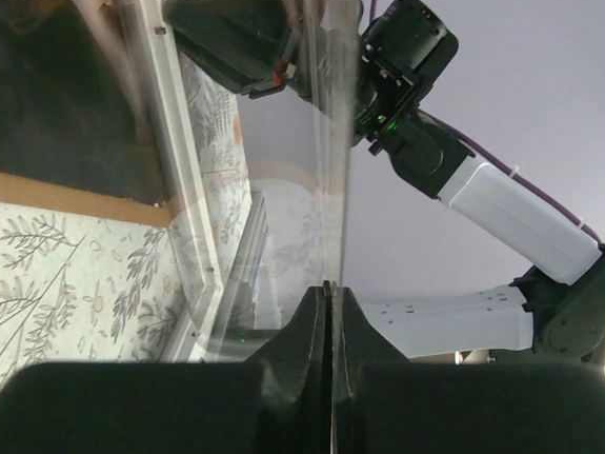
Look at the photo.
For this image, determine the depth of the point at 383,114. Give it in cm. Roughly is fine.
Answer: 41cm.
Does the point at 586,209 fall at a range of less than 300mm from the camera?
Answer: No.
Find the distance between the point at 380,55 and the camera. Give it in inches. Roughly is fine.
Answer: 15in.
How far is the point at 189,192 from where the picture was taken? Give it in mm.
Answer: 360mm.
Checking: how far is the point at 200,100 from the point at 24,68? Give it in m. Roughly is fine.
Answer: 0.25m.
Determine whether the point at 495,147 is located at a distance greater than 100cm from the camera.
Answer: No.
